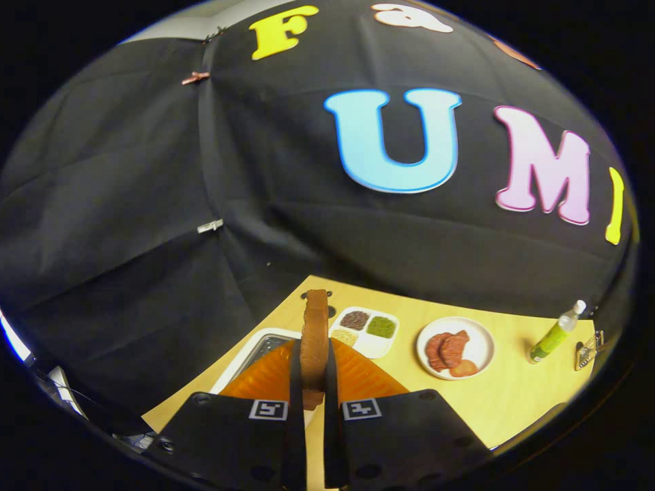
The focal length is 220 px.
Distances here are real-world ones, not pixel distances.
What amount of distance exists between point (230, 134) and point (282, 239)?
0.512m

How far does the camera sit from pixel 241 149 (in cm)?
69.8

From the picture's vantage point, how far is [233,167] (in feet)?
2.437

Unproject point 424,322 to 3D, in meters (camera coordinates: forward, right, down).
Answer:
(0.518, 0.257, 0.228)

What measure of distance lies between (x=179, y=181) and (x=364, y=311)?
788 mm

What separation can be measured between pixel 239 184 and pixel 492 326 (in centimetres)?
99.9

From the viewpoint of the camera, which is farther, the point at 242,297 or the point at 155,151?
the point at 242,297

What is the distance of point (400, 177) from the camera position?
518 millimetres

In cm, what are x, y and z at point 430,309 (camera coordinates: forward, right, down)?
(55.8, 29.3, 20.4)

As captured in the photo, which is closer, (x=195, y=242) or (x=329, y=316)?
(x=329, y=316)

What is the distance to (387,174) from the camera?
1.739 feet

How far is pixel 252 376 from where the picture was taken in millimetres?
87

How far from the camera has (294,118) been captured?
1.823 feet

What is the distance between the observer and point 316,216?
0.699 meters

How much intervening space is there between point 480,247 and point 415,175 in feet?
0.904

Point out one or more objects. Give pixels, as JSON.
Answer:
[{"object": "worktop", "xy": [514, 402]}]

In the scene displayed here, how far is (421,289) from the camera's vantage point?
642mm

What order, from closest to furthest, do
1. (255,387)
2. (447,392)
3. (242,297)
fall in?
(255,387) → (447,392) → (242,297)
